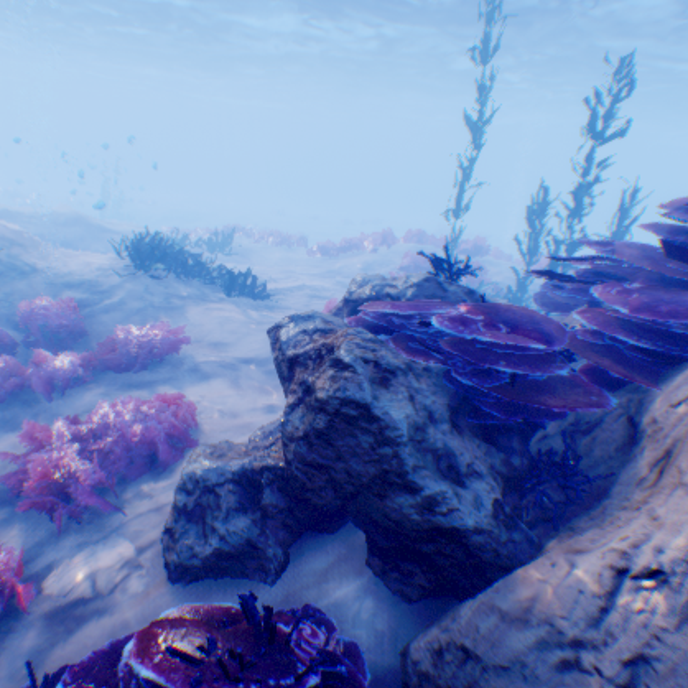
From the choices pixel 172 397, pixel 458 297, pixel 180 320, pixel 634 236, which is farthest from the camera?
pixel 634 236

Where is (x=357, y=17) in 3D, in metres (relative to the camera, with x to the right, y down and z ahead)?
(0.59, -17.17, 27.27)

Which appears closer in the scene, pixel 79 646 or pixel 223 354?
pixel 79 646

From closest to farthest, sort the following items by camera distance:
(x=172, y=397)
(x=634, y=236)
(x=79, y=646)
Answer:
(x=79, y=646)
(x=172, y=397)
(x=634, y=236)

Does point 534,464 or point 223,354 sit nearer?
point 534,464

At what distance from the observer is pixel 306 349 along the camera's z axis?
4.51 m

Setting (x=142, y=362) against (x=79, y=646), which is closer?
(x=79, y=646)

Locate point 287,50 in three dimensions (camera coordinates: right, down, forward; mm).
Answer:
(-4224, -21086, 36650)

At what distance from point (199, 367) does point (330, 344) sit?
5209mm

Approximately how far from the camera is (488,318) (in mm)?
4636

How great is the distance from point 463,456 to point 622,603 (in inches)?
50.8

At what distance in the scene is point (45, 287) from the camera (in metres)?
10.3

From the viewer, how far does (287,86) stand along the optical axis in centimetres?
5485

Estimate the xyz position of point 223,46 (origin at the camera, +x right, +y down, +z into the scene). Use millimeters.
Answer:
(-9035, -21945, 37088)

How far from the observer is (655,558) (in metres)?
2.99

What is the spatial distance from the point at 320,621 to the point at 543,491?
2.04 metres

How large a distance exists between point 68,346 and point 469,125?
11.1 m

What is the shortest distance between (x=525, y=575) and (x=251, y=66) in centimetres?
4946

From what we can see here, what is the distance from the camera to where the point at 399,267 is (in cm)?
1955

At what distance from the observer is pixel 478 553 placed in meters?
3.69

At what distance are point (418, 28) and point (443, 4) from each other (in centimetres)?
475

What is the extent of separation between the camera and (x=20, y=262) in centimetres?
1052

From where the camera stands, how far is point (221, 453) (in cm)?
494
